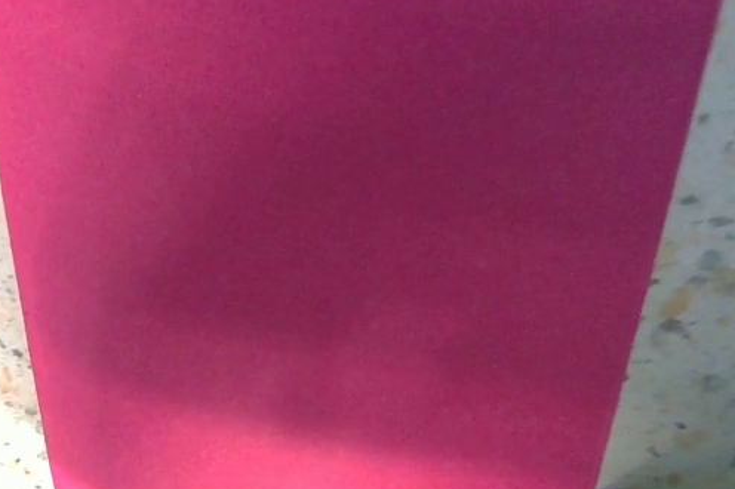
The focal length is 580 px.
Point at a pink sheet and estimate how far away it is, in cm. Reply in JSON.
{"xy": [337, 209], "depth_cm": 8.1}
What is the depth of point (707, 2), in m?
0.063
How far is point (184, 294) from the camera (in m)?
0.091
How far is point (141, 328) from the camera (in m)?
0.095
